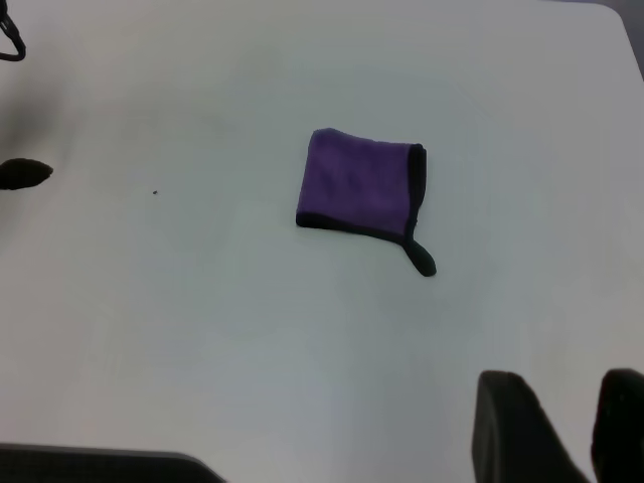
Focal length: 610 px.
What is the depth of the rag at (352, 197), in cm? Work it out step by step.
True span ≈ 11.2 cm
Edges: (301, 188), (419, 209)
Apparent span = √((419 − 301)² + (209 − 188)²) = 120 px
Distance from the camera = focal length × true span / apparent span = 610 × 11.2 / 120 = 56.9 cm
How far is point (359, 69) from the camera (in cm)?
69.6
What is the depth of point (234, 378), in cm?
48.6
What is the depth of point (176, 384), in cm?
48.3
